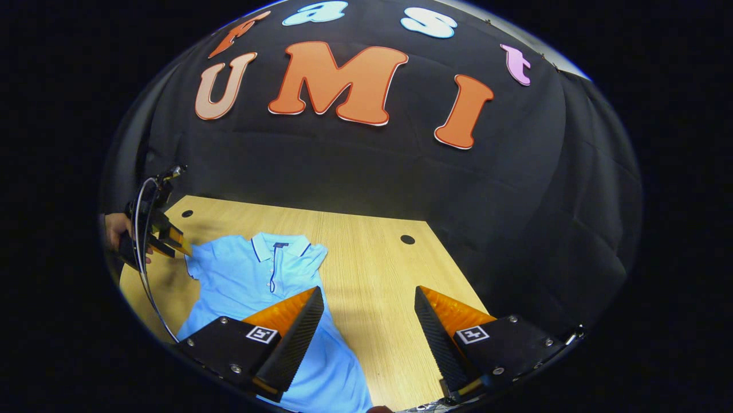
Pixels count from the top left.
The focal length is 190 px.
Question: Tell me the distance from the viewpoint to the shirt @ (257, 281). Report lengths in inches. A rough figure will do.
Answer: approximately 13 in

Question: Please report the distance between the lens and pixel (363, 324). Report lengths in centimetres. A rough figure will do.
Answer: approximately 29 cm

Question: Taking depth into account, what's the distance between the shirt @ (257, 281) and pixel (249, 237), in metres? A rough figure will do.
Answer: approximately 0.18 m

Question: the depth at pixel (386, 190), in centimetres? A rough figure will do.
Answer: approximately 61 cm

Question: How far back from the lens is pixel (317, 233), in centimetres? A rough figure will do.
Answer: approximately 54 cm

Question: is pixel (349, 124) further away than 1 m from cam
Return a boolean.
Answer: false

